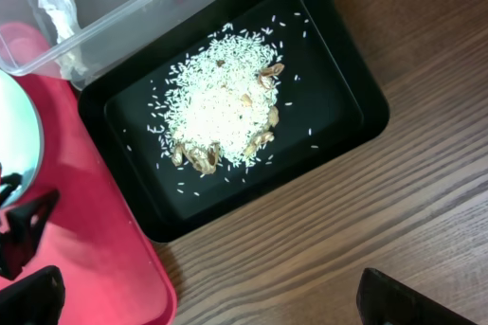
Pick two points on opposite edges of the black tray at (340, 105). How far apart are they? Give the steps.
Physical size ~ 27.3 cm
Opposite edges: (109, 168), (350, 39)
Size in the image = sqrt((350 - 109)**2 + (168 - 39)**2) = 273 px
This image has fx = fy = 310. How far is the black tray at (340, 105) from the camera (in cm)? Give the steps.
Depth = focal length * physical size / size in the image = 310 * 27.3 / 273 = 31.0 cm
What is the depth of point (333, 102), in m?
0.32
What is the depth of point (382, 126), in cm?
28.2
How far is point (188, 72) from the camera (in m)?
0.34
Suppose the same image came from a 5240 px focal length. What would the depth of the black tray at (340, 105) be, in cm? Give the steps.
Depth = focal length * physical size / size in the image = 5240 * 27.3 / 273 = 524.0 cm
